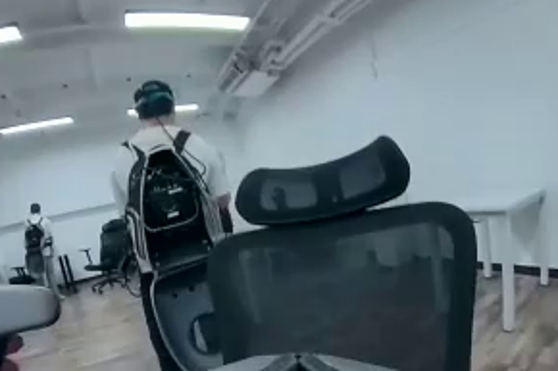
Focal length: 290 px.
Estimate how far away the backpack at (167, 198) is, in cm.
109.6
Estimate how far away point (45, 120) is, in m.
3.84
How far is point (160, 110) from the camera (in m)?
1.19
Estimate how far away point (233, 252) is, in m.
0.61
